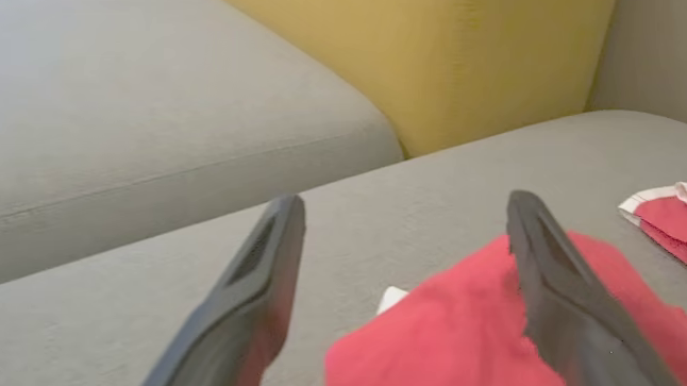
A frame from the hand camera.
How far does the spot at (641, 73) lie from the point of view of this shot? About 0.637 m
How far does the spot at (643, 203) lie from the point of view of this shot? About 0.366 m
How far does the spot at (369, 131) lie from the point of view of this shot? About 0.646 m
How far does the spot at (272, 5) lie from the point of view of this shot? About 0.896 m
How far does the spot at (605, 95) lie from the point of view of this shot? About 0.688 m
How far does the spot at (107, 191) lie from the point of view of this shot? About 0.538 m
